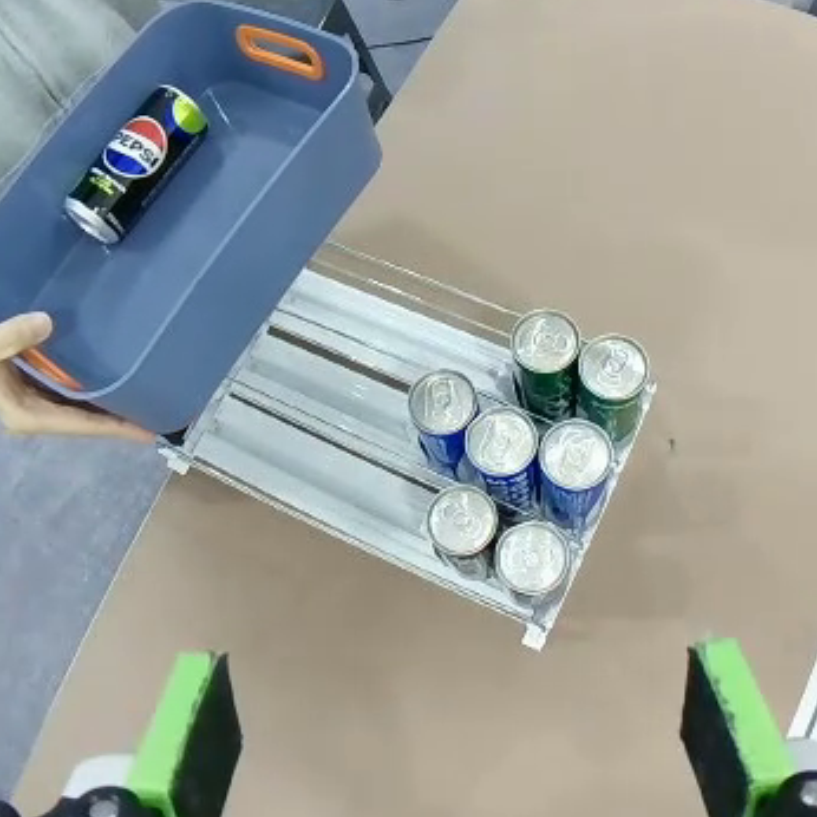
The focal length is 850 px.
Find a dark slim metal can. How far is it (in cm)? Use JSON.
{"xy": [612, 362], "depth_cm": 60.8}
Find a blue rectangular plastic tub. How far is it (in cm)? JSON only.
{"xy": [239, 225], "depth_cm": 48.8}
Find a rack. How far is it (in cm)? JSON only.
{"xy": [308, 428], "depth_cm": 76.3}
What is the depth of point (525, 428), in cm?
59.7
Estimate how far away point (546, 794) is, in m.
0.638
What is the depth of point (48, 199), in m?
0.559
